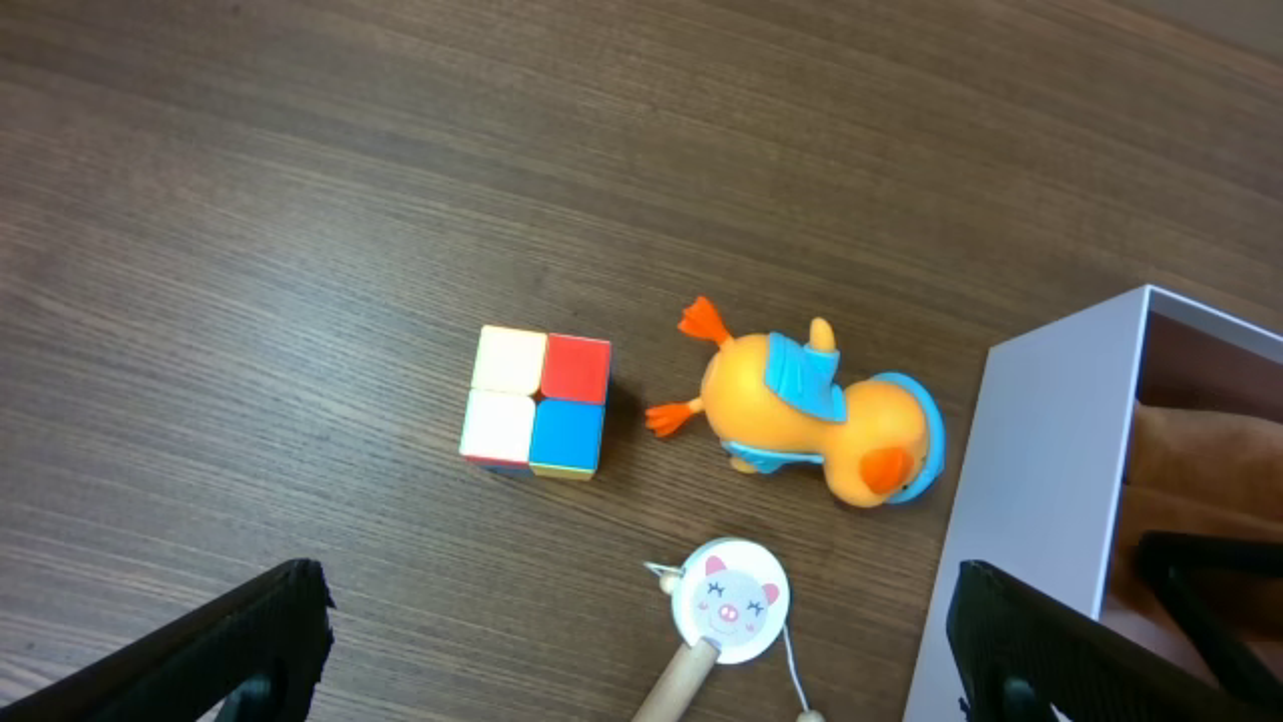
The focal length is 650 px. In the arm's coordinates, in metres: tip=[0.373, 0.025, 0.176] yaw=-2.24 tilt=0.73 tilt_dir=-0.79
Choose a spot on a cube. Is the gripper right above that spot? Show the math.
Cube: pixel (568, 420)
Spot straight below the gripper: (591, 558)
Gap right in the picture ≈ -0.011 m
Gap up in the picture ≈ 0.050 m
Picture right, in the arm's axes = (cos(yaw), sin(yaw)) = (cos(-2.24), sin(-2.24)) = (-0.620, -0.784)
Picture up, in the arm's axes = (-sin(yaw), cos(yaw)) = (0.784, -0.620)
Move = gap right × picture right + gap up × picture up = -0.011 × (-0.620, -0.784) + 0.050 × (0.784, -0.620) = (0.046, -0.022) m
Goal = tip + move = (0.373, 0.025) + (0.046, -0.022) = (0.419, 0.003) m
Length of the move = √(0.046² + (-0.022)²) = 0.051 m
Lined up (within 0.02 m)? 0.051 ≥ 0.02, so no
